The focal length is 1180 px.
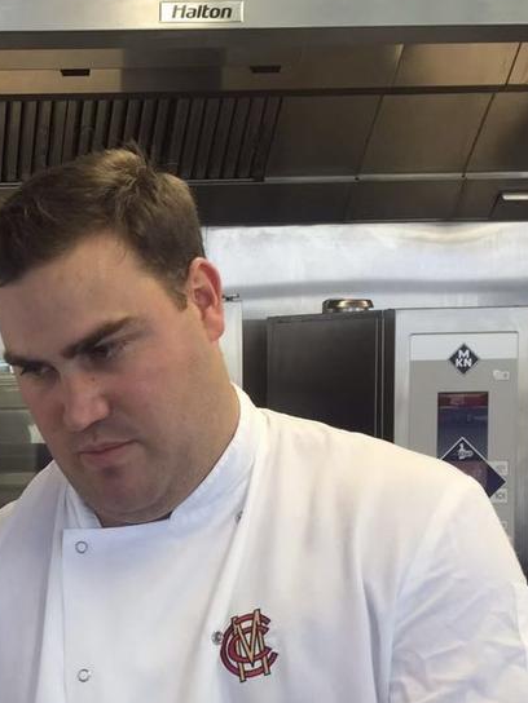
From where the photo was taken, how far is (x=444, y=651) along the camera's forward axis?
3.95 feet

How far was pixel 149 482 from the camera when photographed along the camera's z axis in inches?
51.5

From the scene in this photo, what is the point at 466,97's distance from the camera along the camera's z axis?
120 inches

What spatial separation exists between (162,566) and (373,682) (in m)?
0.28

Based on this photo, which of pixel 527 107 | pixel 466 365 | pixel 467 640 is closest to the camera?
pixel 467 640

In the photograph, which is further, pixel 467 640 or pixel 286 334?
pixel 286 334

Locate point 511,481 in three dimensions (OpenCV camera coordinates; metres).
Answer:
(0.55, 0.29, 2.63)

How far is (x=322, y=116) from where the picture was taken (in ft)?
10.1

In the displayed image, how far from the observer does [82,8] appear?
2.26m

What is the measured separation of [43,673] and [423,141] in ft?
7.15

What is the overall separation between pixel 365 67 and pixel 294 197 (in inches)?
17.8

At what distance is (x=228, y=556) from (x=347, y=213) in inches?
81.4

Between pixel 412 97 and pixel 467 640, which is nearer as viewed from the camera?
pixel 467 640

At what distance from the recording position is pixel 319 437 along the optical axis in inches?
57.1

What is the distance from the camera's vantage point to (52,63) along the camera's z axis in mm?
2805

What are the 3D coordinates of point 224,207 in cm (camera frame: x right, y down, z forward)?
(-11, -39, 324)

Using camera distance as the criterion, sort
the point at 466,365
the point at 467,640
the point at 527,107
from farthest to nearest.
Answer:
the point at 527,107 > the point at 466,365 > the point at 467,640

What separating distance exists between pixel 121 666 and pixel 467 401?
4.79ft

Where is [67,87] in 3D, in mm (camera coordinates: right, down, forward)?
(-474, -639, 2886)

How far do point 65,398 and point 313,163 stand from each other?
80.1 inches

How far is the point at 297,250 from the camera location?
330 centimetres

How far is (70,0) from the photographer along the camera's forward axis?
2.26 meters
